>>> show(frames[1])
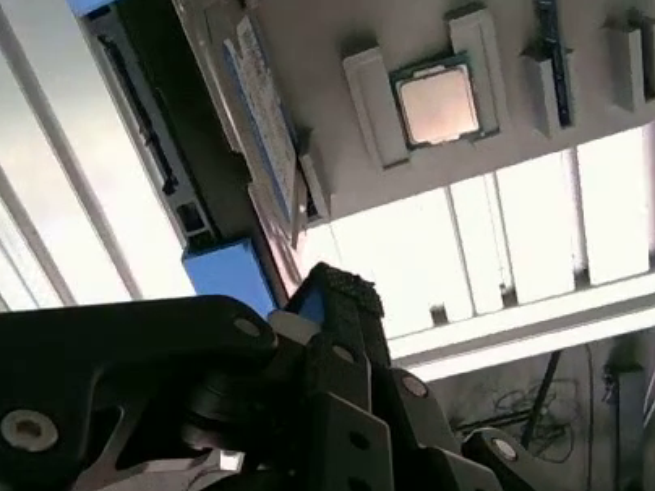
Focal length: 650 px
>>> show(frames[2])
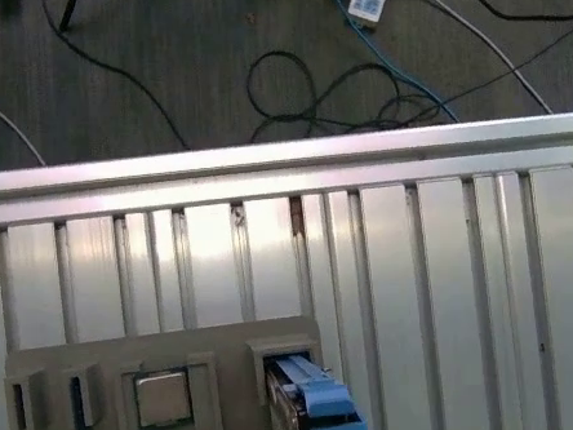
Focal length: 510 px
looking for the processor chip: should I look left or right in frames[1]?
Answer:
right
